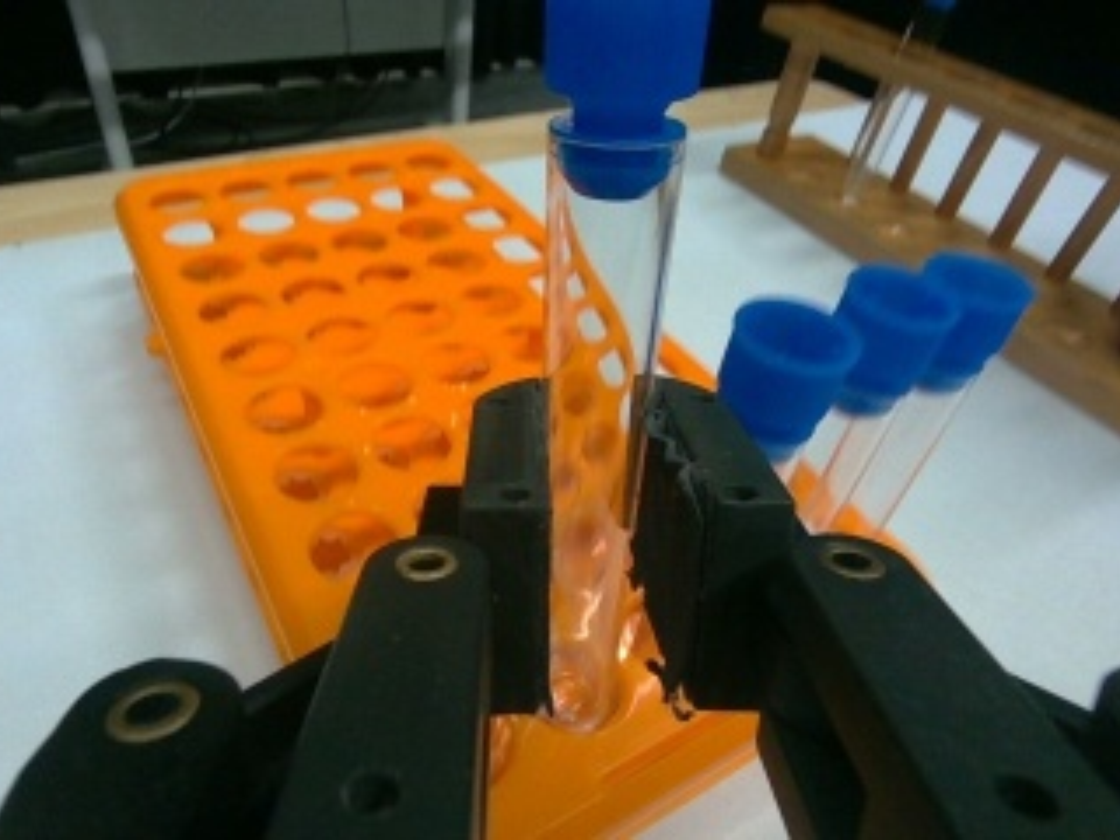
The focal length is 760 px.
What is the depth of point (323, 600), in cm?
14.2
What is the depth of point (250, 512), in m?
0.156
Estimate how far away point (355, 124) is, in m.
1.945
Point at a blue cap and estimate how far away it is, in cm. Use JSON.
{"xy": [792, 355], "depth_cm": 10.1}
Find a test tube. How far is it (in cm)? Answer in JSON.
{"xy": [992, 292], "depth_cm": 11.8}
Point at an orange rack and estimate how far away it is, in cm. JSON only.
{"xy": [337, 267], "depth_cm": 22.6}
